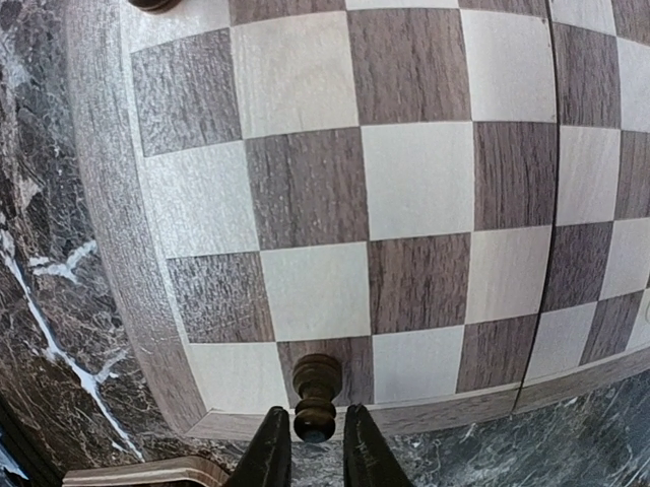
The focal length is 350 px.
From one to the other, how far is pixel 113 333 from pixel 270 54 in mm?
136

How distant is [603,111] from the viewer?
0.249 feet

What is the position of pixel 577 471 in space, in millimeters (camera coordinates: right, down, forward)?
(205, 178, 178)

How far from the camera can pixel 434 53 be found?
7.5 cm

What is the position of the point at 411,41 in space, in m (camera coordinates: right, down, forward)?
(0.024, -0.051, 0.075)

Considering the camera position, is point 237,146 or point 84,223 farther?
point 84,223

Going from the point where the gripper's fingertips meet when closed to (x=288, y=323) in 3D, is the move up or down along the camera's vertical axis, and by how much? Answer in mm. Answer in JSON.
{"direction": "up", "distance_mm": 28}

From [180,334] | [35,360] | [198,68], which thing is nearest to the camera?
[198,68]

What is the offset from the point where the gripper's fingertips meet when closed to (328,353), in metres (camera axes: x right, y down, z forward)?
(0.004, -0.017, 0.013)

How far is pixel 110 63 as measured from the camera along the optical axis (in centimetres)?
7.8

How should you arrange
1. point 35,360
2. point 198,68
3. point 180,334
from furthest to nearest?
point 35,360
point 180,334
point 198,68

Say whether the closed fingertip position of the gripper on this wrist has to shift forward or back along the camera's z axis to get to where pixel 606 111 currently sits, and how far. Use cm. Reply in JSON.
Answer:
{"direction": "back", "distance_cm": 1.8}

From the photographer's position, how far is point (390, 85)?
0.08 m

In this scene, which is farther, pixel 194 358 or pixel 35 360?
pixel 35 360

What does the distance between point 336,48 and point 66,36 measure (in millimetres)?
84

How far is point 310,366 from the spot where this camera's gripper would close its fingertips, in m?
0.02

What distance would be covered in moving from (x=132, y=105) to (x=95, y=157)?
0.02m

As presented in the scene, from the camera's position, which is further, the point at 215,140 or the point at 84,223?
the point at 84,223

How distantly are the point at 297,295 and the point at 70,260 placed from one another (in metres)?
0.11

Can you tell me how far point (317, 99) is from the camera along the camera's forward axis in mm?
81

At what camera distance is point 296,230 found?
0.09m

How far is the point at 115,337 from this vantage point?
14.0cm

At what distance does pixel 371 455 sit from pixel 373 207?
0.06 m

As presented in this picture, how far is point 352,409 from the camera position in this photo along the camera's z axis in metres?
0.09

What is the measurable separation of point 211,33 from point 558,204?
10.9 centimetres

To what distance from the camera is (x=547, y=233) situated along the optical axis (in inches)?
3.54

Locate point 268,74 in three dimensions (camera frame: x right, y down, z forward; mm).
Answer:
(-12, -42, 79)
